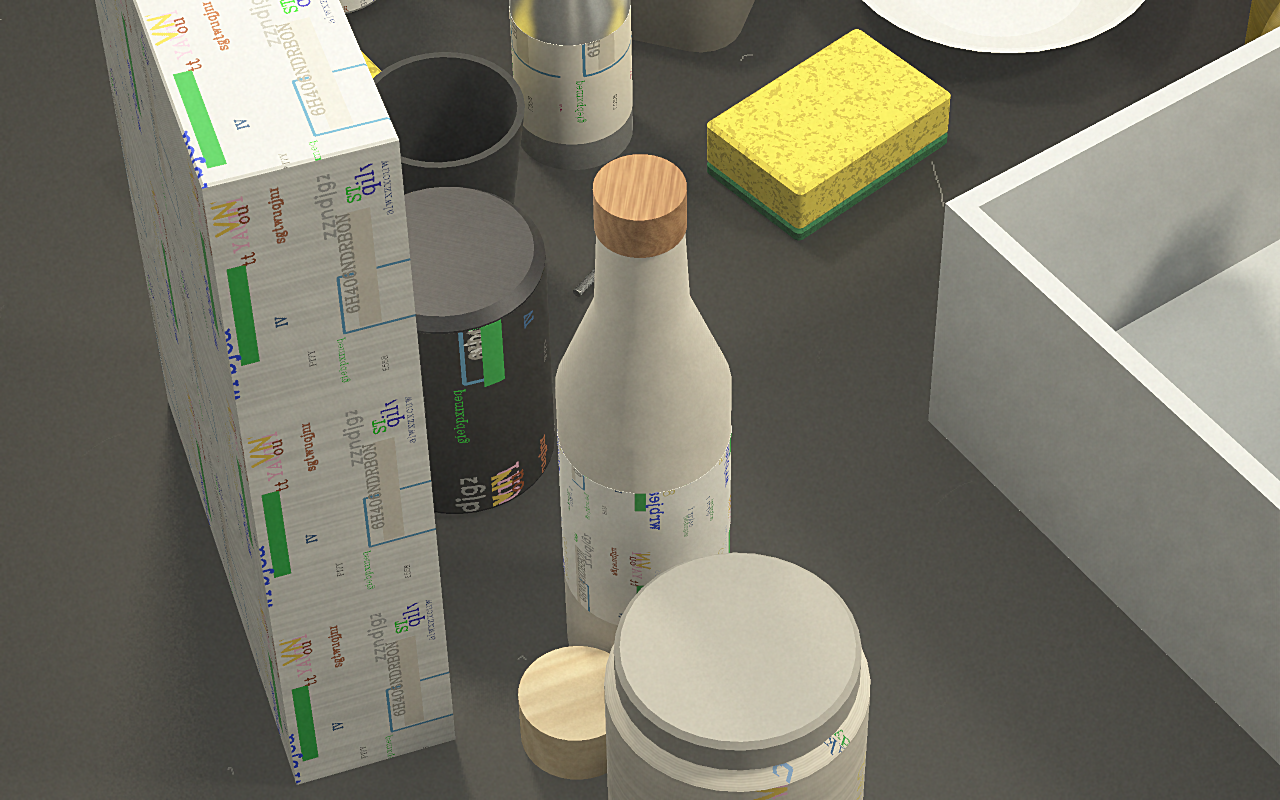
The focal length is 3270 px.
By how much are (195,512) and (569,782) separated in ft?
0.633

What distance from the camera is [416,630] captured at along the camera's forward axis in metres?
1.129

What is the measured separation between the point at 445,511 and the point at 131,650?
13.0cm

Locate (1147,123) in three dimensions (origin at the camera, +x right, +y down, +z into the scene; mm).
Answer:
(190, -103, 1224)

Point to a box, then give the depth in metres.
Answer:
(292, 355), 1.010 metres

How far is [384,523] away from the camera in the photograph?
1082 mm

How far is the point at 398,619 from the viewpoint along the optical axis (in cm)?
112.1

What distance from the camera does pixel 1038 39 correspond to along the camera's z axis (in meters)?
1.413

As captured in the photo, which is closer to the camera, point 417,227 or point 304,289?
point 304,289

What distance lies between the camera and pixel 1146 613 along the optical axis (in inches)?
47.39

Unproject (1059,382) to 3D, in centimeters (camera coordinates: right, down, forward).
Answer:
(15.1, -0.6, 118.1)

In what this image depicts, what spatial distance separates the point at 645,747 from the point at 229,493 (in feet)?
0.568

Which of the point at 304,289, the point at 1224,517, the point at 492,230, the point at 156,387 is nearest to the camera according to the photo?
the point at 304,289

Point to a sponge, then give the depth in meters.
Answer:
[827,134], 1.348 meters

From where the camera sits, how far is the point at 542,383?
1227 mm

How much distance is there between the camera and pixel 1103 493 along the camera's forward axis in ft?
3.906

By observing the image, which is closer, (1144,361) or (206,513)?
(1144,361)

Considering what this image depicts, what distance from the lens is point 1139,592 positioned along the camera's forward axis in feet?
3.941

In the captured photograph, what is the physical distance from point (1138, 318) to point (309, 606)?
390 mm
